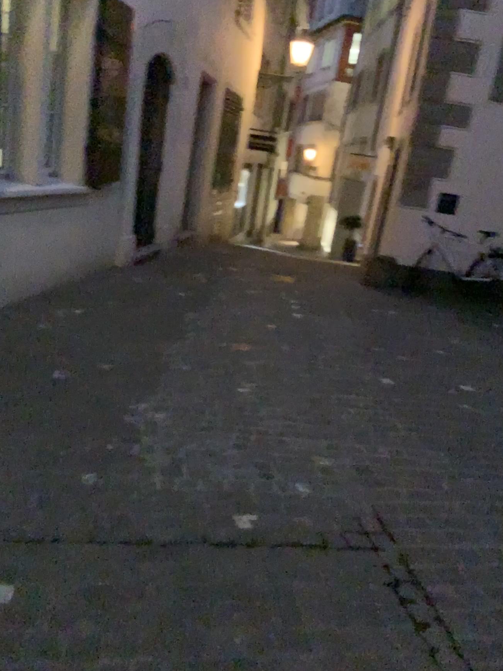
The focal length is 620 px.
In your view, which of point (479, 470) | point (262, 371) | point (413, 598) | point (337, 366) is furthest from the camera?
point (337, 366)

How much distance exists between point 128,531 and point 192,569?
299 millimetres

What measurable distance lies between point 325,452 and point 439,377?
5.94 ft

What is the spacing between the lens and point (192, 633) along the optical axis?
1.84m

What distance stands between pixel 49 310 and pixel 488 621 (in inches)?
150

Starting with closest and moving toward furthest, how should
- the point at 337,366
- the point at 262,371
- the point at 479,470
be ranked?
the point at 479,470 < the point at 262,371 < the point at 337,366

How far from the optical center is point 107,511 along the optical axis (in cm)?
237

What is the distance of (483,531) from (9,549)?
1.88 metres

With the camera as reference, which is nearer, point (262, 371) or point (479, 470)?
point (479, 470)

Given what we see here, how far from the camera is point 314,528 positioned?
2519mm

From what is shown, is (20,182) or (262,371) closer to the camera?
(262,371)

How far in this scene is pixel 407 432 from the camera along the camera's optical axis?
3624mm

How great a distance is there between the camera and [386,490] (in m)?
2.93

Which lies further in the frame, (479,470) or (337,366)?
(337,366)

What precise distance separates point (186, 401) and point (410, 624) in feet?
6.17

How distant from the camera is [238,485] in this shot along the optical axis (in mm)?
2752

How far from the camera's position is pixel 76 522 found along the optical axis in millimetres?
2265

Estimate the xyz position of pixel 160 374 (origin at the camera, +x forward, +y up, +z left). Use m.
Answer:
(3.95, -0.25, 0.58)

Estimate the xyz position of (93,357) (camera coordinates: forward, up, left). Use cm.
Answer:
(405, -14, 103)

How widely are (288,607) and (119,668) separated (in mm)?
594

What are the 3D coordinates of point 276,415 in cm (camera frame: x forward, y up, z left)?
(362, -47, -15)

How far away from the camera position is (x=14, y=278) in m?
4.81

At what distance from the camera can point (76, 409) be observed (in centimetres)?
323
